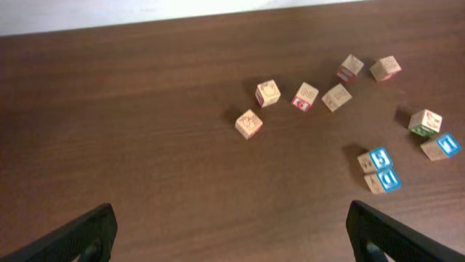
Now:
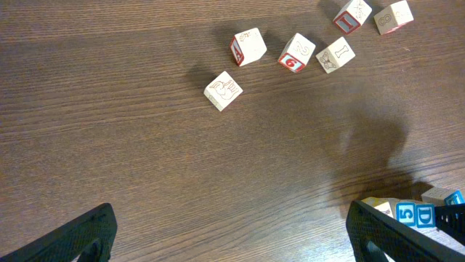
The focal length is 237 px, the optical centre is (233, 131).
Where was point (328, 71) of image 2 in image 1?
[332, 110]
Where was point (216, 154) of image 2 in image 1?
[243, 172]
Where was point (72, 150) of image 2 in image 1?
[142, 164]
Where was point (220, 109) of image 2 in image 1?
[246, 137]
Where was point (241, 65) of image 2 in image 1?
[263, 106]
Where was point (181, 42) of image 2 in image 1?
[220, 92]
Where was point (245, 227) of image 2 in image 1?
[266, 232]
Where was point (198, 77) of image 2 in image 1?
[232, 115]
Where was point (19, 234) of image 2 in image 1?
hidden
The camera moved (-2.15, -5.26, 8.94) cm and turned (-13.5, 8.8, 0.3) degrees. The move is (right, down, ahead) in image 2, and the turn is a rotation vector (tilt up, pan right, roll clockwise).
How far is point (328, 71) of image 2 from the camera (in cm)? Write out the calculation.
In image 1: (332, 110)
Lens distortion: small
With the camera's turn undone = (332, 110) rotated by (13.5, -8.8, -0.3) degrees = (295, 54)
Disparity in x = 295 − 328 = -33 px
Pixels from centre = 295 − 233 = 62 px
Depth = (focal length × move right − pixels from centre × move ahead) / disparity = (237 × (-2.15) − 62 × 8.94) / (-33) = (-509.55 − 554.28) / (-33) = -1063.83 / (-33) = 32.2 cm
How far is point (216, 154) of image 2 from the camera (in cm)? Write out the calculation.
In image 1: (243, 172)
Lens distortion: small
With the camera's turn undone = (243, 172) rotated by (13.5, -8.8, -0.3) degrees = (206, 116)
Disparity in y = 116 − 154 = -38 px
Pixels from centre = 116 − 131 = -15 px
Depth = (focal length × move down − pixels from centre × move ahead) / disparity = (237 × (-5.26) − (-15) × 8.94) / (-38) = (-1246.62 − (-134.1)) / (-38) = -1112.52 / (-38) = 29.3 cm
